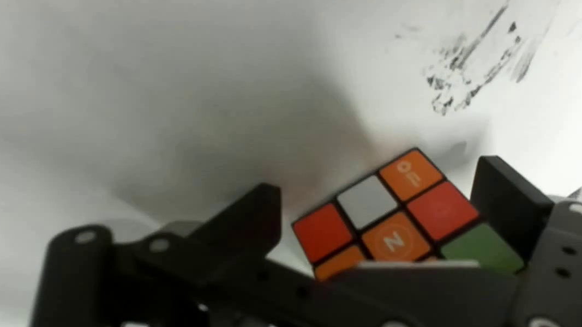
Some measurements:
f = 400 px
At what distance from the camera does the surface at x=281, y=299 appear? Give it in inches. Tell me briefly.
Somewhere near 3.1 inches.

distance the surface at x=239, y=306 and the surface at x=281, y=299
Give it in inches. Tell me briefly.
It's about 0.4 inches.

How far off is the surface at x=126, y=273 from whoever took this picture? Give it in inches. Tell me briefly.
3.7 inches.

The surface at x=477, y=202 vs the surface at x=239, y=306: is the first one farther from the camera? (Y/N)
Y

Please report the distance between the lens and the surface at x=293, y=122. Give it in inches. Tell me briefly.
5.4 inches from the camera.

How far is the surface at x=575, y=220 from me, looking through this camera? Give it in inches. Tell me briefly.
The surface at x=575, y=220 sits about 4.3 inches away.

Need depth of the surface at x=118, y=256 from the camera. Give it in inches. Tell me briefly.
Looks like 3.9 inches.

